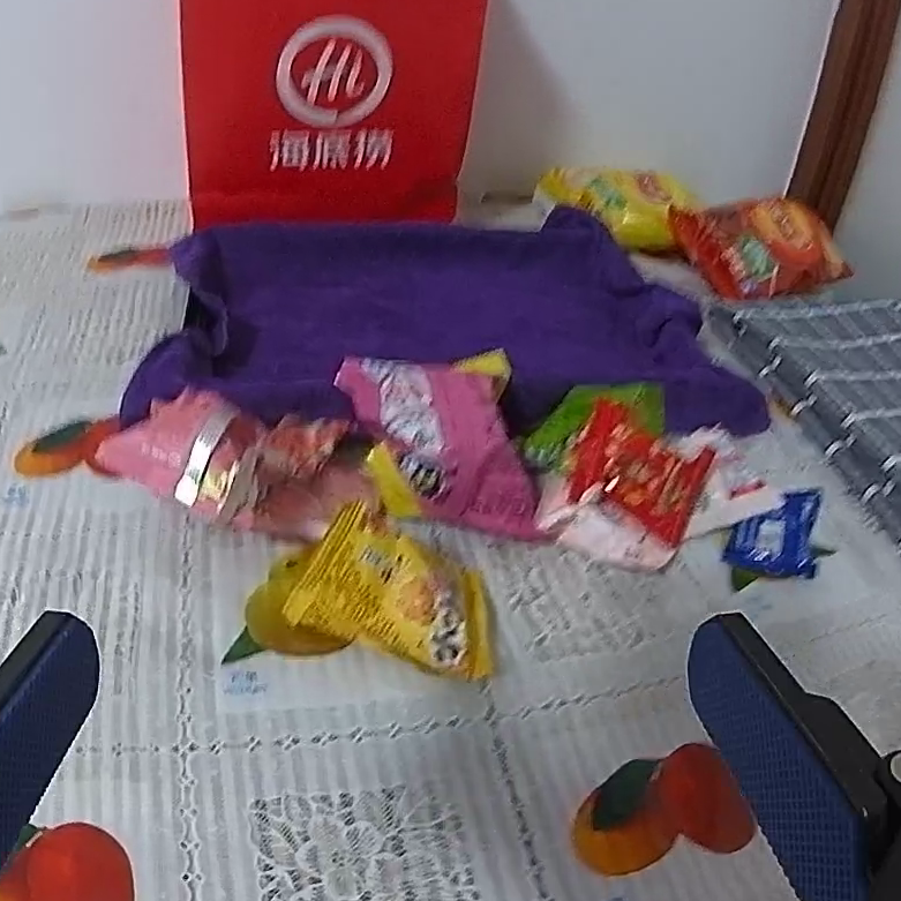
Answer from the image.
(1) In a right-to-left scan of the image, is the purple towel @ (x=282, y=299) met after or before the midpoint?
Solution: After
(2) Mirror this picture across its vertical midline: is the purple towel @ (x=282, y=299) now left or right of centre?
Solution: Right
